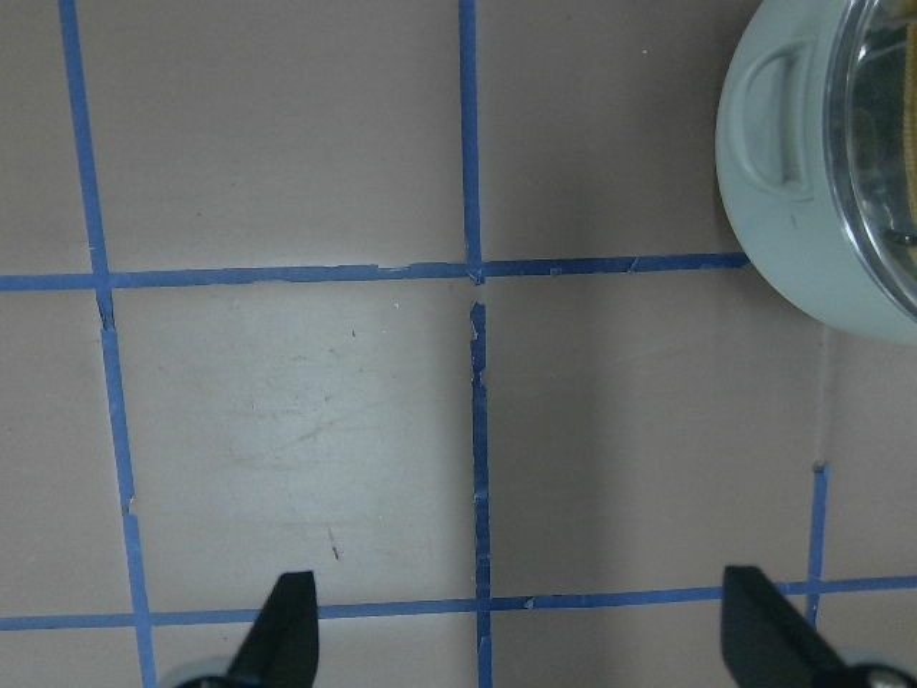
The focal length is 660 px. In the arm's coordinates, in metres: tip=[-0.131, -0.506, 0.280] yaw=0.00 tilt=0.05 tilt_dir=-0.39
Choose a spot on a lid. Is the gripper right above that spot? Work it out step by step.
Lid: at (890, 53)
Spot straight below the gripper: (464, 376)
Gap right in the picture ≈ 0.250 m
Gap up in the picture ≈ 0.191 m
Picture right, in the arm's axes = (cos(yaw), sin(yaw)) = (cos(0.00), sin(0.00)) = (1.000, 0.000)
Picture up, in the arm's axes = (-sin(yaw), cos(yaw)) = (0.000, 1.000)
Move = gap right × picture right + gap up × picture up = 0.250 × (1.000, 0.000) + 0.191 × (0.000, 1.000) = (0.250, 0.191) m
Target = tip + move = (-0.131, -0.506) + (0.250, 0.191) = (0.119, -0.315) m
Length of the move = √(0.250² + 0.191²) = 0.315 m
Lined up (within 0.02 m)? 0.315 ≥ 0.02, so no
